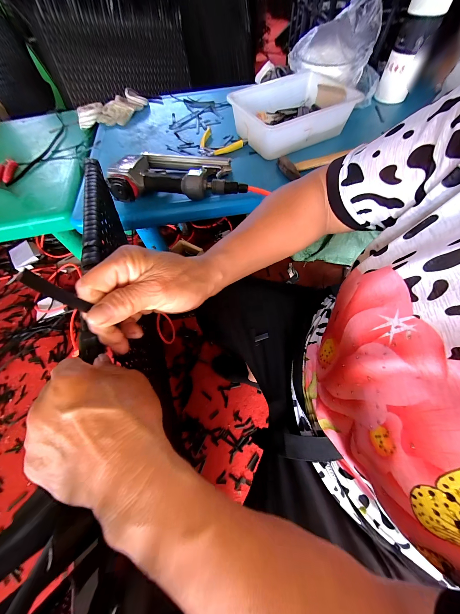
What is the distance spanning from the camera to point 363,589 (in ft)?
0.435

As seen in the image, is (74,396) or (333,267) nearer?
(74,396)

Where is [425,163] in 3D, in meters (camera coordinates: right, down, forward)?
(0.154, -0.113, 0.171)

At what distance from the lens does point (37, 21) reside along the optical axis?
95.3 cm

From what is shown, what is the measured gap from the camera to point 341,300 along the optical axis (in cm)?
25.3

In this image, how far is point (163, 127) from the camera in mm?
661

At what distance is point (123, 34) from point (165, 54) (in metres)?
0.206

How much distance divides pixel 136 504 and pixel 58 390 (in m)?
0.078

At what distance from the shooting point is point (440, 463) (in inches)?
5.32

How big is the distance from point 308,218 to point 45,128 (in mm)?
998

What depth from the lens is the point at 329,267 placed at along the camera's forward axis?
0.953 meters

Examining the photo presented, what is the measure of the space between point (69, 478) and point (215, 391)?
668 mm

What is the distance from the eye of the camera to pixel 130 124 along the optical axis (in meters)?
0.682

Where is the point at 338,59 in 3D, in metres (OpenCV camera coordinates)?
(0.287, -0.655, 0.577)

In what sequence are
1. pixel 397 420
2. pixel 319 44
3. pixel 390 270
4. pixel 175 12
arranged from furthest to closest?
pixel 175 12
pixel 319 44
pixel 390 270
pixel 397 420

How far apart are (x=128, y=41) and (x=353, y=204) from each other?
5.226 feet

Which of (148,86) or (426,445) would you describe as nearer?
(426,445)

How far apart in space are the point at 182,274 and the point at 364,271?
187 mm

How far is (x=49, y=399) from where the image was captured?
0.132 m

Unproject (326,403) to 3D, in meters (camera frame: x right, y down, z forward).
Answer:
(0.107, 0.107, 0.241)

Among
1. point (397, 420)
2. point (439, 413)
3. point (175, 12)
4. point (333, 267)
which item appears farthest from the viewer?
point (175, 12)

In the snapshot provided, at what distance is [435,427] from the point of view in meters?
0.141

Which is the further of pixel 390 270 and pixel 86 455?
pixel 390 270
